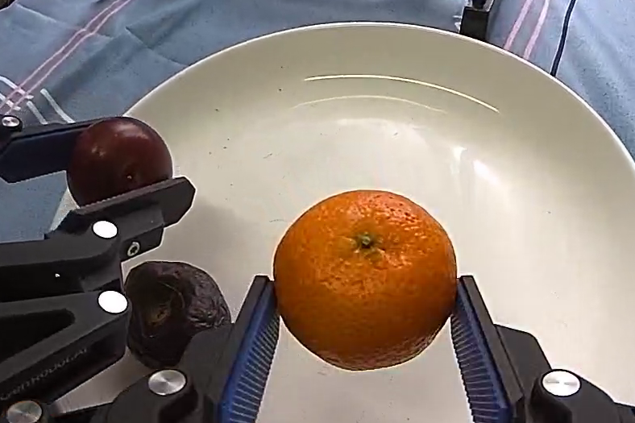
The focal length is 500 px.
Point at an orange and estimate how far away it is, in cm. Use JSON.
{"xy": [365, 280], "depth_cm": 10.2}
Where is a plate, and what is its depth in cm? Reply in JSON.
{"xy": [525, 131], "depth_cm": 22.9}
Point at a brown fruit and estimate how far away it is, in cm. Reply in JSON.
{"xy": [176, 313], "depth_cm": 16.4}
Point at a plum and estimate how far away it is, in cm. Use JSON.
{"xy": [119, 161], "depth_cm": 14.8}
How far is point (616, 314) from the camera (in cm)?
16.1
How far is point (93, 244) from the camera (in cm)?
11.5
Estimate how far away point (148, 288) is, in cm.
17.0
